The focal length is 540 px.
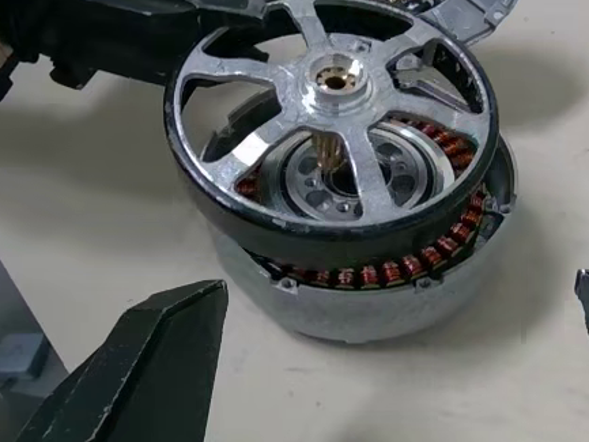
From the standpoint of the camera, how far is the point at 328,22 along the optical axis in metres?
0.151

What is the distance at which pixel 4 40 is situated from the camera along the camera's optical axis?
15.7 cm

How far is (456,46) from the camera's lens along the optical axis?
0.139 metres

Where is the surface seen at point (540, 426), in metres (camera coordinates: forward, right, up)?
(0.130, 0.063, -0.052)

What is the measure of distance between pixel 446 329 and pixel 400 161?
0.168ft

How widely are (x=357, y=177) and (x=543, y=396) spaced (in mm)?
77

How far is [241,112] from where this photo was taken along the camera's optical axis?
163mm

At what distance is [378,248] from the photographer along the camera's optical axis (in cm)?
12.2

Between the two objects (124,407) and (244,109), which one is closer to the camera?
(124,407)

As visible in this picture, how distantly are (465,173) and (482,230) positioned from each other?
0.081 feet

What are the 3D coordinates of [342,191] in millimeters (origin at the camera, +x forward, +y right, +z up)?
(156, 14, 9)

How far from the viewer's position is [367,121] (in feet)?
0.419

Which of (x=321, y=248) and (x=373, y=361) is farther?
(x=373, y=361)

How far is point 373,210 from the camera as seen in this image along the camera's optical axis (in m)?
0.119

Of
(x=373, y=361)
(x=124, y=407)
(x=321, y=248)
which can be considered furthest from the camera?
(x=373, y=361)

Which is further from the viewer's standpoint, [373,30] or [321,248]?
[373,30]

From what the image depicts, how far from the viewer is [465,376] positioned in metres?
0.141

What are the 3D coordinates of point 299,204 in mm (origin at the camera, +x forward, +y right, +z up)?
(154, 2, 5)

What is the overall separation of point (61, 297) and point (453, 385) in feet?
0.391

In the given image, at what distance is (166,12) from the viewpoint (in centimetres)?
13.7

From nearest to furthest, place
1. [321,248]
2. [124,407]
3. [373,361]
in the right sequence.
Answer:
[124,407] → [321,248] → [373,361]

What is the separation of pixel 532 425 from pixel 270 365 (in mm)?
71

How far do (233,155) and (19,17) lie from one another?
0.263 feet
